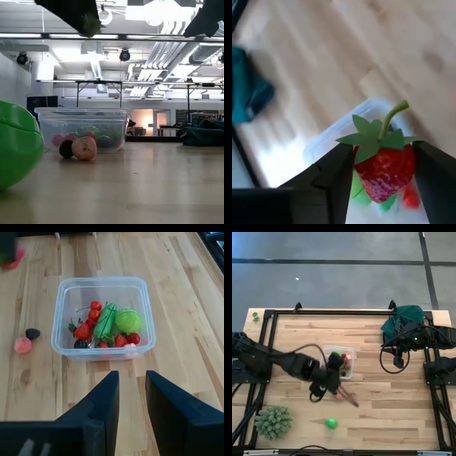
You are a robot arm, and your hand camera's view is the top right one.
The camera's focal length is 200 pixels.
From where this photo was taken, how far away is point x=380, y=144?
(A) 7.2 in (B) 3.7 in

B

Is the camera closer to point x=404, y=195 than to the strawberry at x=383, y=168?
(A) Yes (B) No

B

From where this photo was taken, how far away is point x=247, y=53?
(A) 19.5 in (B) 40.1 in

A

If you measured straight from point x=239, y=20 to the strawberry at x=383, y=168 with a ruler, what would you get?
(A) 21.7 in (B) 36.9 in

A

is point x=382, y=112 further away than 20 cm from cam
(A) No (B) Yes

B

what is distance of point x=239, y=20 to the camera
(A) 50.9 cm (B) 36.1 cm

A

